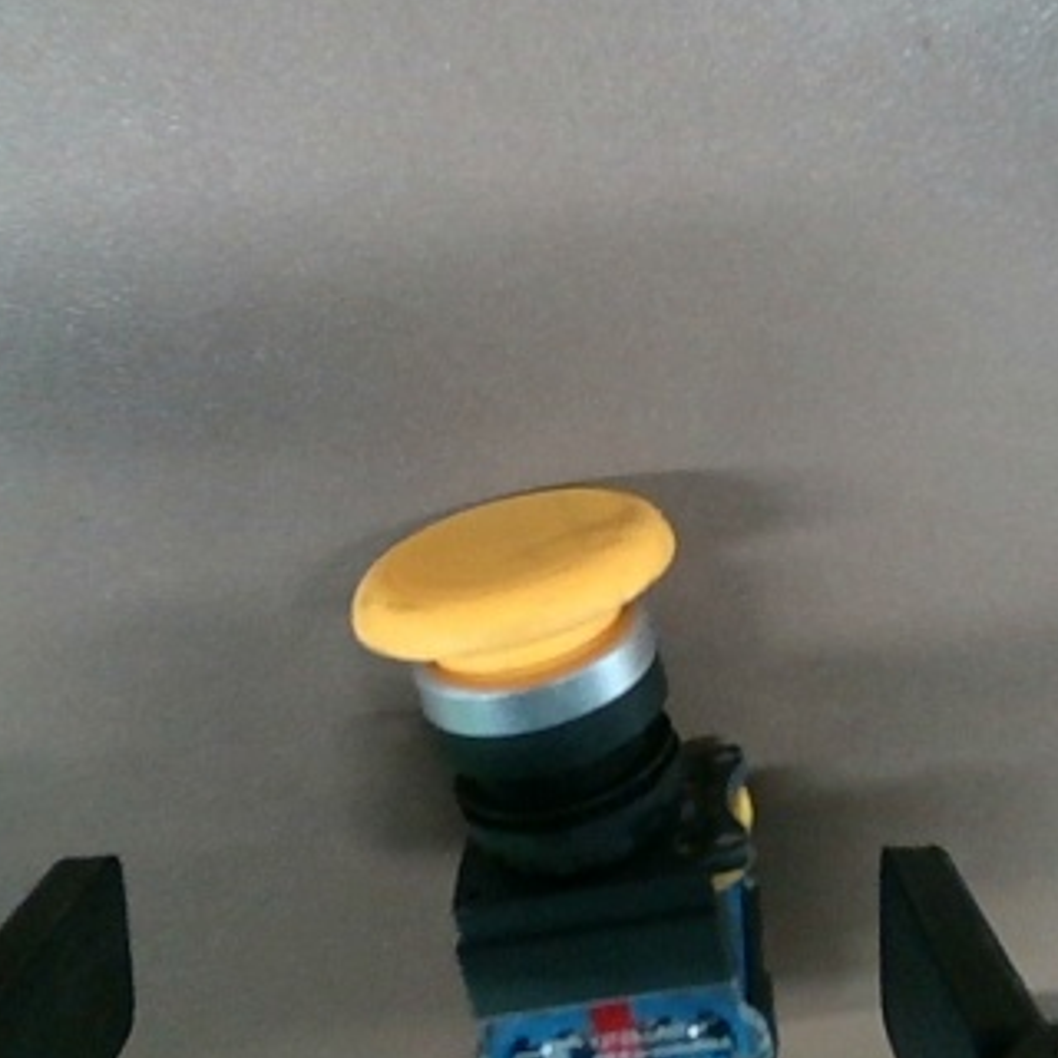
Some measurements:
How far does the camera sit from the yellow-orange cap? Give it in centimeters. Answer: 14.4 cm
How long is the yellow-orange cap in reality? Give it in centimeters. Answer: 3.8 cm
